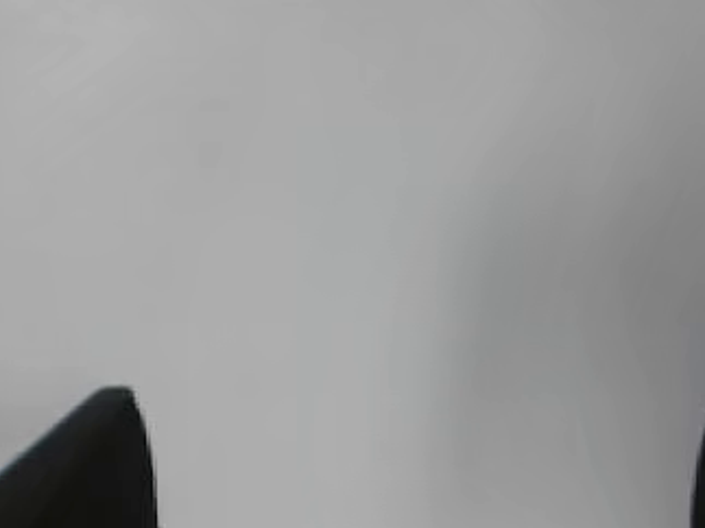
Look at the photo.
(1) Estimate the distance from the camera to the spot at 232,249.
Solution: ~322mm
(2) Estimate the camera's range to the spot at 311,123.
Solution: ~315mm
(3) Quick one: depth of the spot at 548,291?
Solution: ~325mm
